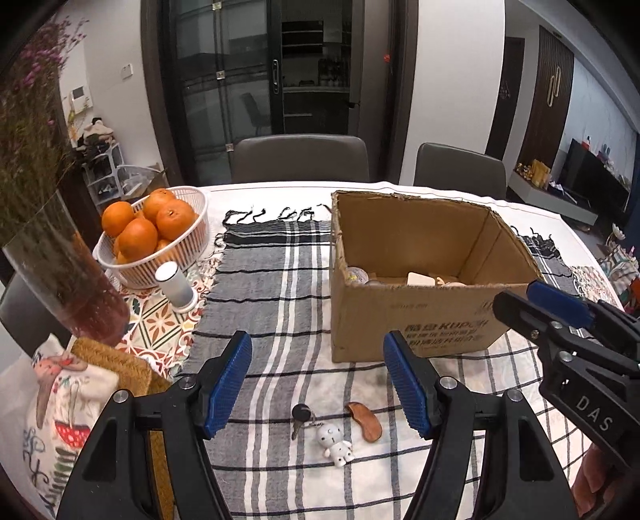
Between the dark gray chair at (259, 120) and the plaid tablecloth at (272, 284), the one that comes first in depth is the plaid tablecloth.
